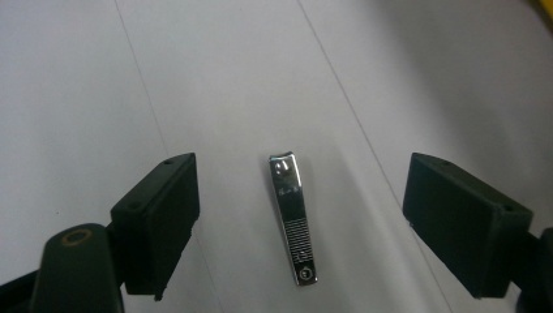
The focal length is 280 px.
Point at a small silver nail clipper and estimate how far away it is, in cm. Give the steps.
Location: (294, 215)
Endpoints: (280, 153), (308, 285)
Size in the image = sqrt((308 - 280)^2 + (285 - 153)^2) = 135 px
Actual size ≈ 5.7 cm
Distance from the camera = focal length * actual size / size in the image = 280 * 5.7 / 135 = 11.8 cm
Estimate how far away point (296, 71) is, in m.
0.145
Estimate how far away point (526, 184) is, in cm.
13.5
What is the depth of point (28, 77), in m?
0.142
